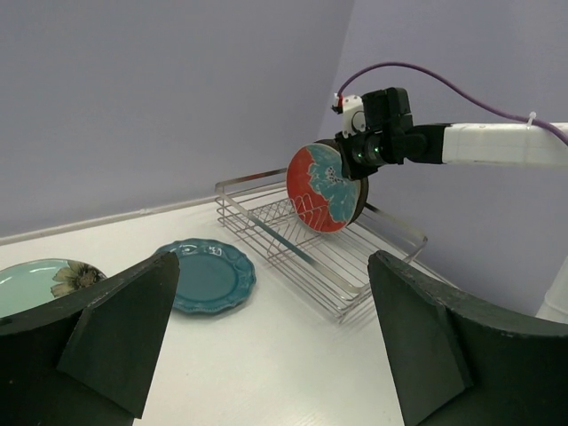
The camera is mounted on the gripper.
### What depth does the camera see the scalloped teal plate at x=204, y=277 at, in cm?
65.4 centimetres

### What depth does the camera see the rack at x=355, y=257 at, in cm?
83.1 centimetres

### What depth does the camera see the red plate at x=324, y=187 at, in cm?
82.1 centimetres

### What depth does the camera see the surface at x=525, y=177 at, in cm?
71.2 centimetres

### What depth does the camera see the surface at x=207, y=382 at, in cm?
48.7 centimetres

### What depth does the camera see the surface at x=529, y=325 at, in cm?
6.9 centimetres

